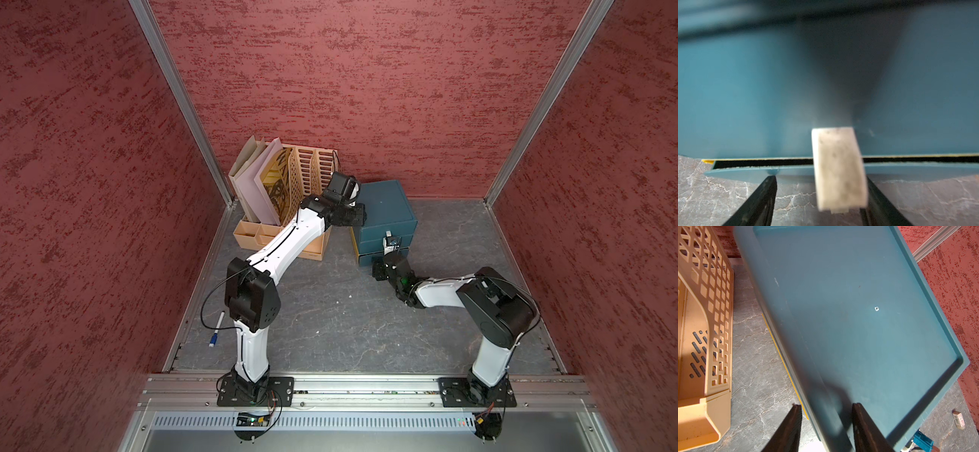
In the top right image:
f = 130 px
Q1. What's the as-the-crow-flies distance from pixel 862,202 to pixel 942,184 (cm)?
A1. 14.4

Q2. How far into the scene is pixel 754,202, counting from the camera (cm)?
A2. 6.6

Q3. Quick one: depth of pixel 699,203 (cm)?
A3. 13.0

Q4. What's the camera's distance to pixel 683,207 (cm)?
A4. 12.7

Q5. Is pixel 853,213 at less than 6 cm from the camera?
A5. No.

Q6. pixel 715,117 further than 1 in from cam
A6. Yes.

